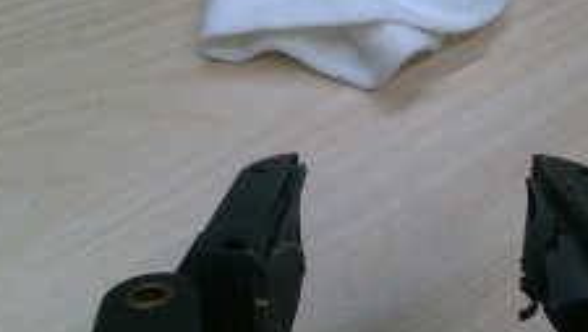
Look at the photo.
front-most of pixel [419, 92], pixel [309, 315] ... pixel [309, 315]
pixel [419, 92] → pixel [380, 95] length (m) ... 0.012
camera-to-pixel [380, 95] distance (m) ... 0.168
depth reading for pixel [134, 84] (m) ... 0.173
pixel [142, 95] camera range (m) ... 0.171
